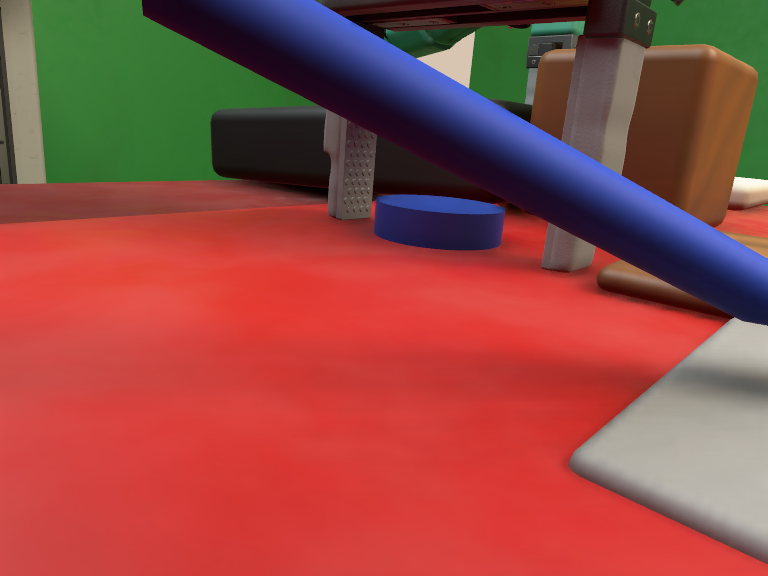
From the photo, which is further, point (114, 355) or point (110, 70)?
point (110, 70)

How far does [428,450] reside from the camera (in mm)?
80

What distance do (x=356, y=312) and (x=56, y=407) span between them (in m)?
0.07

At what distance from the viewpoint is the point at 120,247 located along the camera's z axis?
0.18 m

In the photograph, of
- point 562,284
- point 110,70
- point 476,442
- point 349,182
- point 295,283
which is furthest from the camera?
point 110,70

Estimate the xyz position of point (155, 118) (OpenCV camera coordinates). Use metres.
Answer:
(-0.689, -0.511, 1.718)

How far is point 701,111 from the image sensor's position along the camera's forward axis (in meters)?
0.26

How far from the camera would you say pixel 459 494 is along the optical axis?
0.233 feet

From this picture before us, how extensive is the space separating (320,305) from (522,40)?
2.93m

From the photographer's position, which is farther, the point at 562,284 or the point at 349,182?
the point at 349,182

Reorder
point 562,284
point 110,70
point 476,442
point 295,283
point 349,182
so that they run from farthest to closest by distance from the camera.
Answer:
point 110,70, point 349,182, point 562,284, point 295,283, point 476,442

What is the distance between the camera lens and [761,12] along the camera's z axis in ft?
6.88

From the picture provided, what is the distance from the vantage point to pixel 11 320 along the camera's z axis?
0.377ft

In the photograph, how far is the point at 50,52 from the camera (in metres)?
1.48

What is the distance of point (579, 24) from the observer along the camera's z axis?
1.771ft

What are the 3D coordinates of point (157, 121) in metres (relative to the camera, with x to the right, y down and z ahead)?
(-0.686, -0.504, 1.725)

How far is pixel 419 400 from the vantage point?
0.311 ft

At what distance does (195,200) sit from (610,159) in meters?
0.27

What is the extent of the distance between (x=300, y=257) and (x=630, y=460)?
130 millimetres

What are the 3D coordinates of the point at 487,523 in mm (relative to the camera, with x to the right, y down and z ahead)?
(12, 27, 66)

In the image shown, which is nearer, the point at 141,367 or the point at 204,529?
the point at 204,529

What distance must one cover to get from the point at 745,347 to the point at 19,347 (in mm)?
146

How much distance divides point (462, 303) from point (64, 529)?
10.7 centimetres
